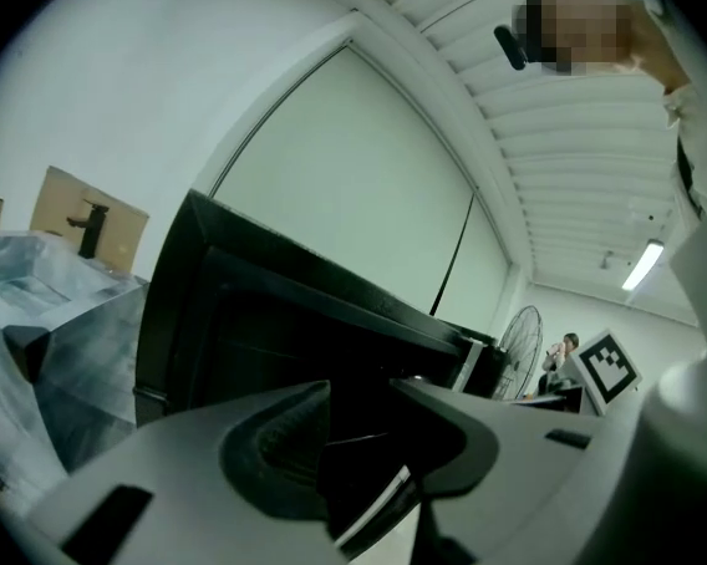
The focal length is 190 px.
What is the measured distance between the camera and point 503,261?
235.7cm

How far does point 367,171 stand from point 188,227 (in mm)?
1158

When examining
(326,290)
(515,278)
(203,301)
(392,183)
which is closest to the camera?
(203,301)

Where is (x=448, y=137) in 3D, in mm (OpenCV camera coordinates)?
(809, -1258, 1282)

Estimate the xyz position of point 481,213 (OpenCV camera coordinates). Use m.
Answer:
(1.412, -0.781, 1.785)

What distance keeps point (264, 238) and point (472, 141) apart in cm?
193.1

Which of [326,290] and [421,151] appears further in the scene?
[421,151]

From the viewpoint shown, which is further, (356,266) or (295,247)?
(356,266)

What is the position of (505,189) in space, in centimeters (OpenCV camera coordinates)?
(163.7, -102.0, 157.5)

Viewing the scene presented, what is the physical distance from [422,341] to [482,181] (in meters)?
2.114

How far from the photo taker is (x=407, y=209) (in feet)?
4.030

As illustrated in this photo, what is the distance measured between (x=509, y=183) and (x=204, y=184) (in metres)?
2.586

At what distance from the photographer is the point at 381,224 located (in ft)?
3.732

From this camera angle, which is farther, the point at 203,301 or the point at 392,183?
the point at 392,183

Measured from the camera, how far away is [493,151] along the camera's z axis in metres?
1.314

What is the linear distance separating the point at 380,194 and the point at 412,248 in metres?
0.449

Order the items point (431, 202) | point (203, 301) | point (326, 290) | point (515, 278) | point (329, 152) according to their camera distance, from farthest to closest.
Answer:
point (515, 278) → point (431, 202) → point (329, 152) → point (326, 290) → point (203, 301)

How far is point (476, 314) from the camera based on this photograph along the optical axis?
81.01 inches

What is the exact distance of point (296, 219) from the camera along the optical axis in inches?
34.64

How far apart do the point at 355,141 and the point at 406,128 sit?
493mm

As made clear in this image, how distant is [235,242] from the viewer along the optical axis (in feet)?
0.275

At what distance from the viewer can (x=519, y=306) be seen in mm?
2585

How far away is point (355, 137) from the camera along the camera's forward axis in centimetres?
94.4
